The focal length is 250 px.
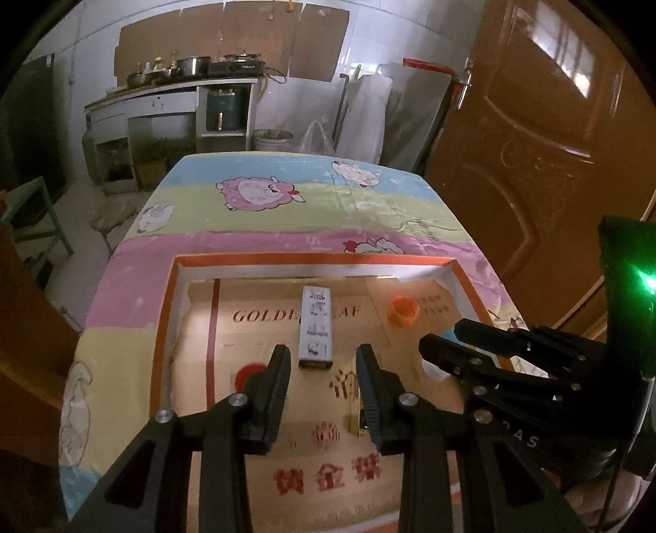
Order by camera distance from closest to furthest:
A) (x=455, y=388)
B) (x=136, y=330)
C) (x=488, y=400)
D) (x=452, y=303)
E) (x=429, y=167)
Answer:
(x=488, y=400), (x=136, y=330), (x=455, y=388), (x=452, y=303), (x=429, y=167)

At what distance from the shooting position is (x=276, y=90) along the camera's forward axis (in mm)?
1367

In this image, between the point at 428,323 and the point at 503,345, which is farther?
the point at 428,323

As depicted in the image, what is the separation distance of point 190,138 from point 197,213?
1590 millimetres

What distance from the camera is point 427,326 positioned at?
0.233 metres

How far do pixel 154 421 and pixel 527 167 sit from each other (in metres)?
0.803

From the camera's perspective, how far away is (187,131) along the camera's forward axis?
1298 mm

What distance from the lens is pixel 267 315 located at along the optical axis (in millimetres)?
209

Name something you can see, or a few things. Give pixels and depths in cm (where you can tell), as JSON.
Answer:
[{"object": "shallow orange-rimmed box", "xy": [173, 287], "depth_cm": 18.3}, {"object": "orange cup", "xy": [403, 311], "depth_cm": 23.0}, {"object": "stool", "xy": [110, 214]}, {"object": "long white packet", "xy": [316, 326], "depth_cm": 19.5}, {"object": "brown door", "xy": [532, 143]}]

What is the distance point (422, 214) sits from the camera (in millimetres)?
396

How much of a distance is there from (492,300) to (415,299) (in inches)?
5.45

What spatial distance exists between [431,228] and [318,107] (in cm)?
172.6

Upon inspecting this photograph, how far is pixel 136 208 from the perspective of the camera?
2.792 ft

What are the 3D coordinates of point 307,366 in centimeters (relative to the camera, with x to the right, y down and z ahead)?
(-1.4, 6.0, 18.2)

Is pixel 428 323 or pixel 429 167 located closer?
pixel 428 323

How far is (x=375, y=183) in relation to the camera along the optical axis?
43.5 cm

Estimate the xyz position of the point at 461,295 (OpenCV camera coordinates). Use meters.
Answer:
(0.153, 0.010, 0.257)

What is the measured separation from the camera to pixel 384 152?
1.410 metres
